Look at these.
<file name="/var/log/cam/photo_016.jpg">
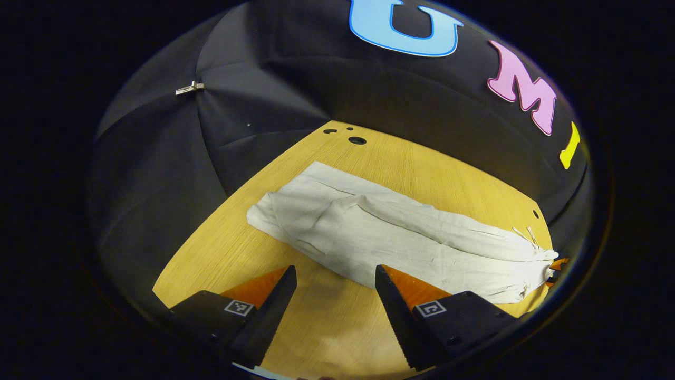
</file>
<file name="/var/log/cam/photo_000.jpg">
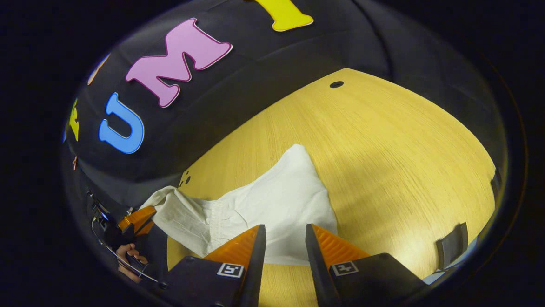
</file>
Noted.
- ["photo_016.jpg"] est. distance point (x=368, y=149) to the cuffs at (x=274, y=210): 14 in.
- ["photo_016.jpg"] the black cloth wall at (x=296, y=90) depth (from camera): 20 in.
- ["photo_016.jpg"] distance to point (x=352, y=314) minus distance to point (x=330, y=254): -2 in.
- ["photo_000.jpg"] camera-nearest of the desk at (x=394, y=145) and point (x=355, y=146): The desk at (x=394, y=145).
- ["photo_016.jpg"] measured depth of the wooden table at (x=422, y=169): 18 in.
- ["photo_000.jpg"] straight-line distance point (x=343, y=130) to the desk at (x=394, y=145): 5 in.
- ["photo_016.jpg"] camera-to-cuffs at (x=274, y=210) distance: 9 in.
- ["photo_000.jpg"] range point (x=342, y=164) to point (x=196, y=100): 23 in.
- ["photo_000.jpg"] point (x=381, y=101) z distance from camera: 11 in.
